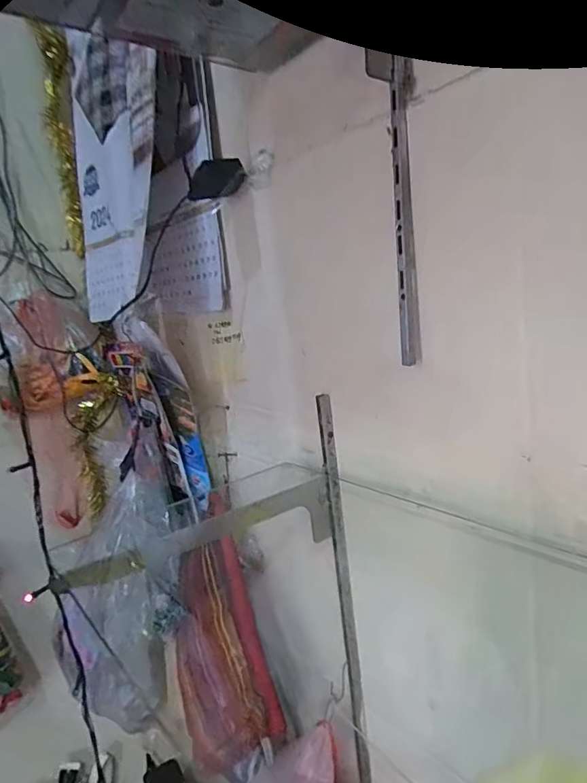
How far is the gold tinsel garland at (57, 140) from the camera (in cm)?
85.2
